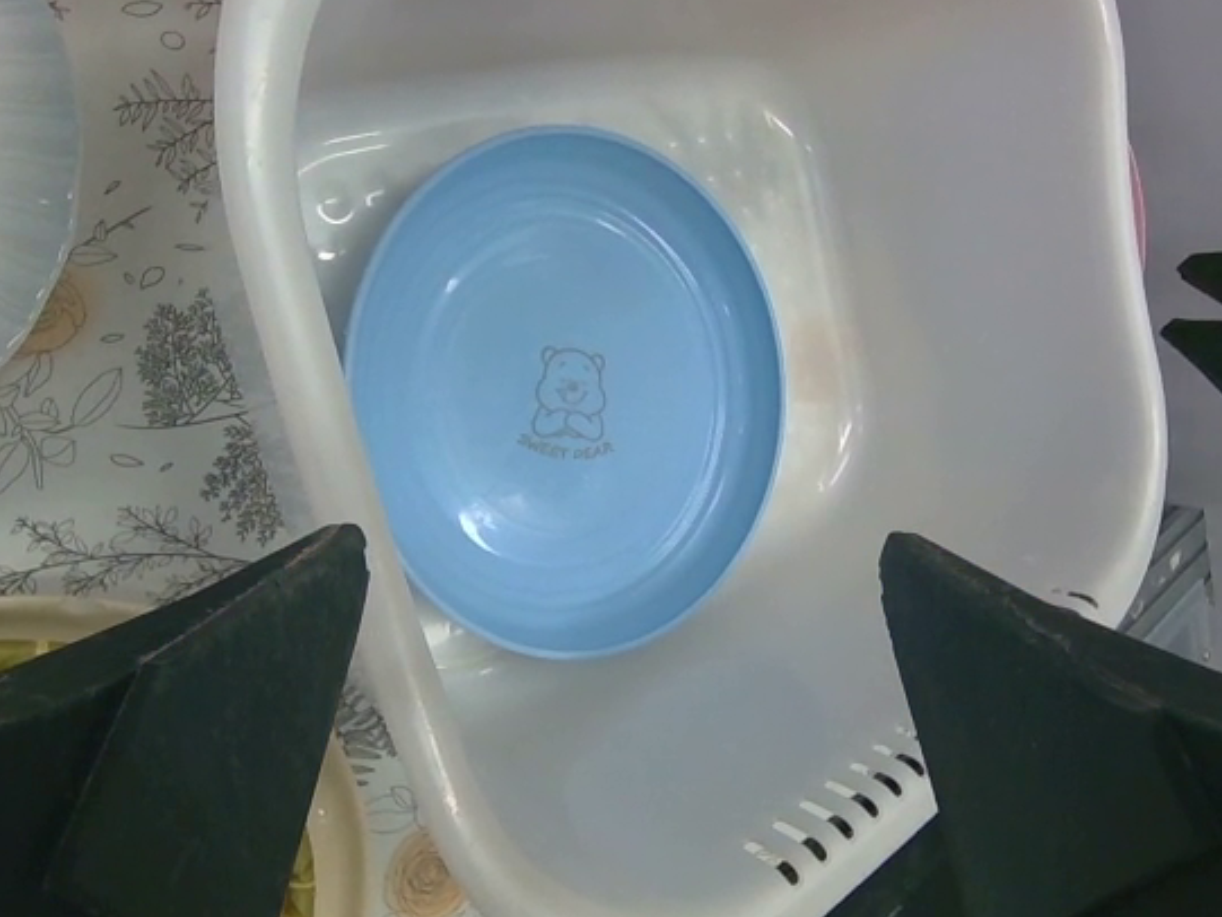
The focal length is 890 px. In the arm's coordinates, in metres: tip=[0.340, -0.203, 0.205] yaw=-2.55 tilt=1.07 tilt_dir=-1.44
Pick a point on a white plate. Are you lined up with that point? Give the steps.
White plate: pixel (1, 118)
Spot straight below the gripper: (276, 506)
Gap right in the image ≈ -0.080 m
Gap up in the image ≈ 0.105 m
Image right, in the arm's axes = (cos(yaw), sin(yaw)) = (cos(-2.55), sin(-2.55)) = (-0.830, -0.558)
Image up, in the arm's axes = (-sin(yaw), cos(yaw)) = (0.558, -0.830)
Move = gap right * image right + gap up * image up = -0.080 * (-0.830, -0.558) + 0.105 * (0.558, -0.830) = (0.125, -0.043) m
Goal = tip + move = (0.340, -0.203) + (0.125, -0.043) = (0.465, -0.246) m
Length of the move = sqrt(0.125^2 + (-0.043)^2) = 0.132 m
Lined up (within 0.02 m)? 0.132 >= 0.02, so no
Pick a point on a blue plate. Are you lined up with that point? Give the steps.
Blue plate: pixel (563, 355)
Spot straight below the gripper: (276, 506)
Gap right in the image ≈ 0.105 m
Gap up in the image ≈ 0.057 m
Image right, in the arm's axes = (cos(yaw), sin(yaw)) = (cos(-2.55), sin(-2.55)) = (-0.830, -0.558)
Image up, in the arm's axes = (-sin(yaw), cos(yaw)) = (0.558, -0.830)
Move = gap right * image right + gap up * image up = 0.105 * (-0.830, -0.558) + 0.057 * (0.558, -0.830) = (-0.055, -0.106) m
Goal = tip + move = (0.340, -0.203) + (-0.055, -0.106) = (0.285, -0.309) m
Length of the move = sqrt((-0.055)^2 + (-0.106)^2) = 0.119 m
Lined up (within 0.02 m)? 0.119 >= 0.02, so no
